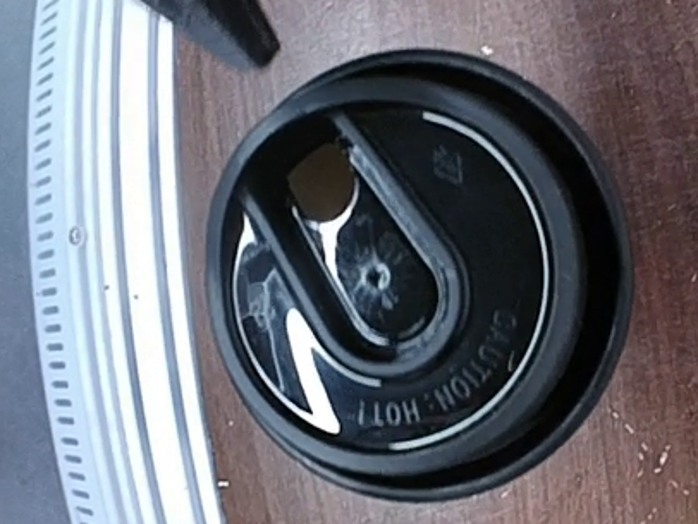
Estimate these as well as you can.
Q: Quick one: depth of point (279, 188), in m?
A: Roughly 0.107 m.
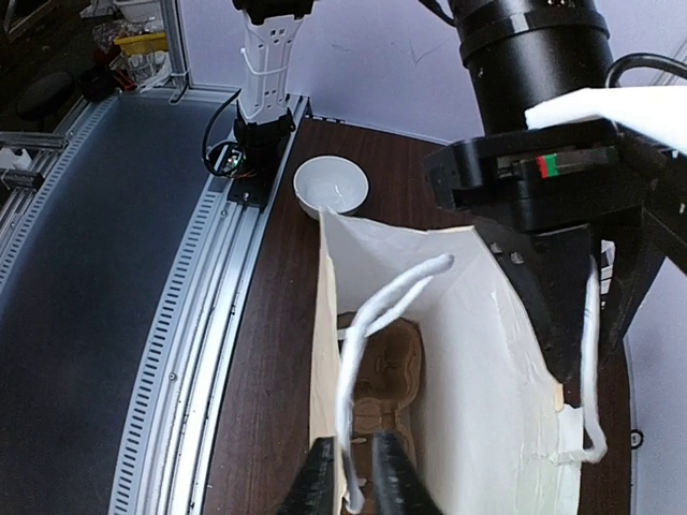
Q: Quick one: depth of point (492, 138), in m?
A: Roughly 0.090 m.
